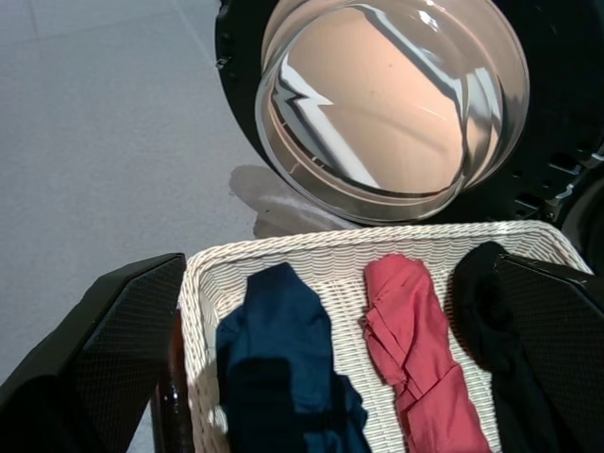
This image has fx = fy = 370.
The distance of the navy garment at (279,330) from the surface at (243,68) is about 0.326 m.
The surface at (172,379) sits 0.322 m from the camera.
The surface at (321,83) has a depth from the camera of 0.391 m.
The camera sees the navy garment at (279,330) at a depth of 0.329 m.
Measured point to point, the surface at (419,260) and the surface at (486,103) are 0.174 m apart.
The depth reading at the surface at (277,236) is 0.796 m.
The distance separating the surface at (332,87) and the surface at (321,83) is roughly 0.013 m.
